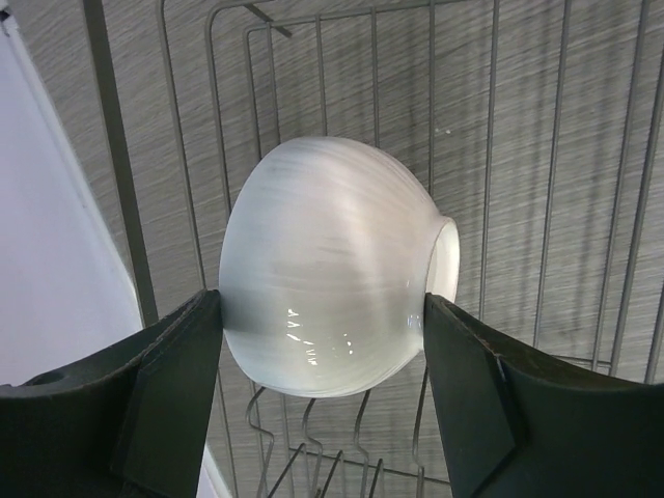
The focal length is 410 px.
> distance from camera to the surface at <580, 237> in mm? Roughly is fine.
229 mm
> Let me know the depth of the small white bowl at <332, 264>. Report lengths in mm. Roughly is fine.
133 mm
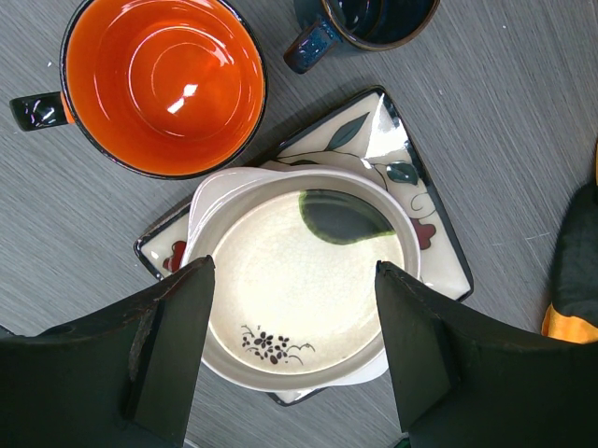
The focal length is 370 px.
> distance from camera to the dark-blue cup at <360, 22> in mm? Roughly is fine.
238 mm
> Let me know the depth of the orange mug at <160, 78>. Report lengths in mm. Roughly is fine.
229 mm
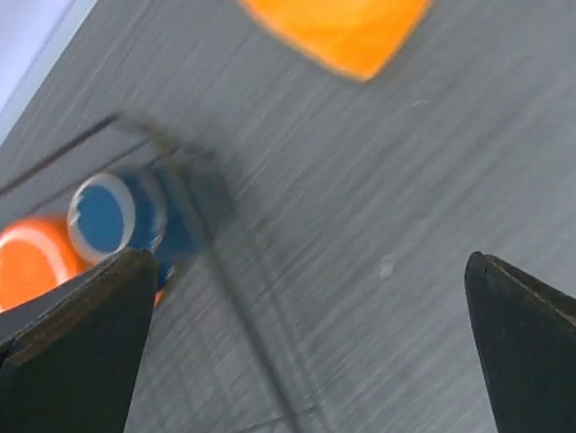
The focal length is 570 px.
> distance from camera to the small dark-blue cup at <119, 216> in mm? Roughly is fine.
334 mm
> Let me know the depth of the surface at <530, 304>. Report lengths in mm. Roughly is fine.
104 mm
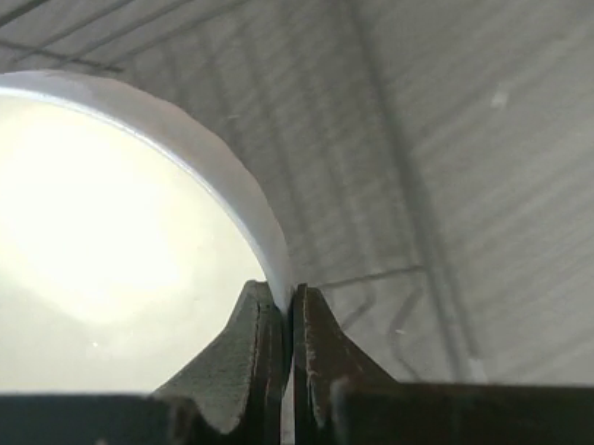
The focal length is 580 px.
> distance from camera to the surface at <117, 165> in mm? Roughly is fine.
161 mm
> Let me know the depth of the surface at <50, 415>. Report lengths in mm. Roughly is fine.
33 mm
